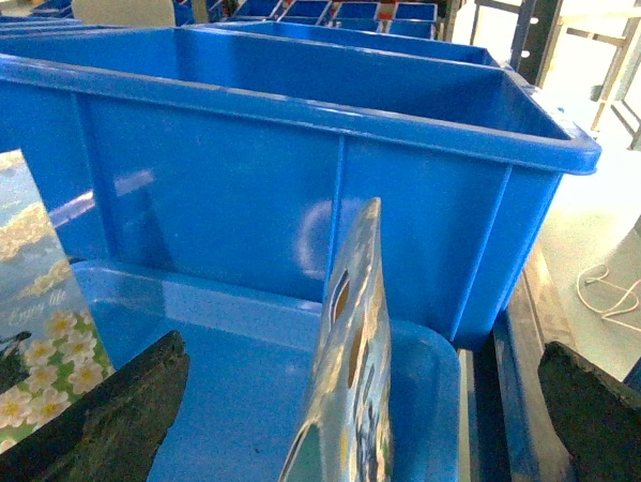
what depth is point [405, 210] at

approximately 10.7 inches

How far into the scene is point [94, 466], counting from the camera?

approximately 2.6 inches

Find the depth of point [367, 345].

approximately 6.4 inches

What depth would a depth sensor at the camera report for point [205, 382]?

approximately 11.4 inches

